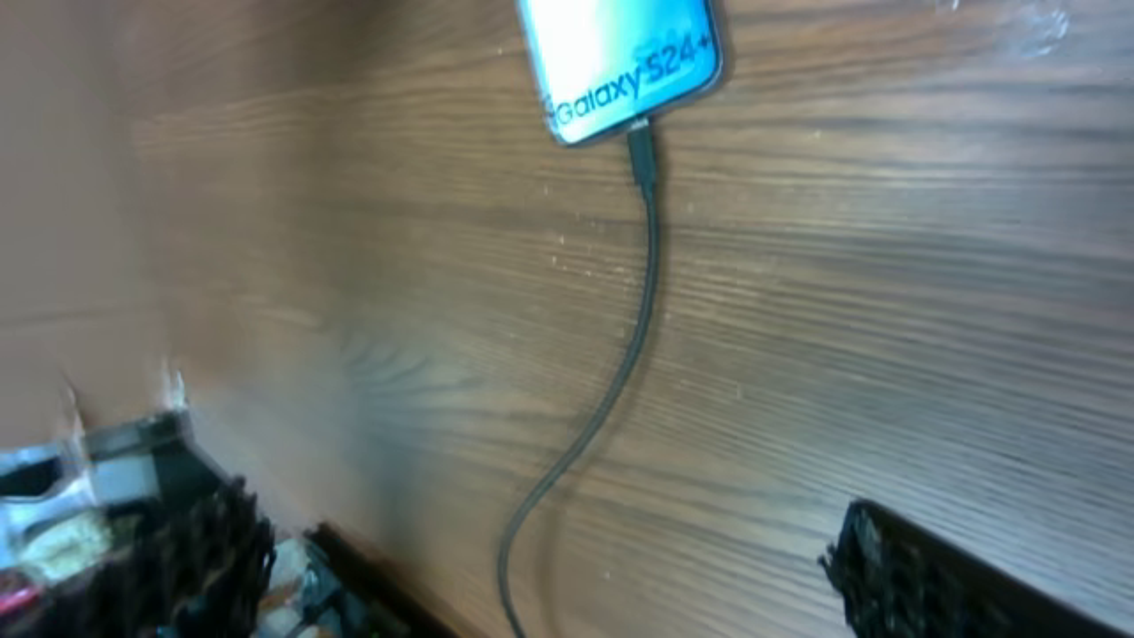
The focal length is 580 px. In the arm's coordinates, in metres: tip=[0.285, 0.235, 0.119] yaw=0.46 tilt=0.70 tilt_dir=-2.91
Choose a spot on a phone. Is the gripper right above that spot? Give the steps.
Phone: at (628, 59)
Going straight down, the gripper lands at: (808, 342)
Gap right in the picture: about -0.070 m
Gap up in the picture: about 0.091 m
Picture right, in the arm's axes = (cos(yaw), sin(yaw)) = (cos(0.46), sin(0.46)) = (0.896, 0.444)
Picture up, in the arm's axes = (-sin(yaw), cos(yaw)) = (-0.444, 0.896)
Move = gap right * picture right + gap up * picture up = -0.070 * (0.896, 0.444) + 0.091 * (-0.444, 0.896) = (-0.103, 0.050) m
New position = tip + move = (0.285, 0.235) + (-0.103, 0.050) = (0.182, 0.285) m
Length of the move = sqrt((-0.103)^2 + 0.050^2) = 0.114 m
Lined up (within 0.02 m)? 0.114 >= 0.02, so no
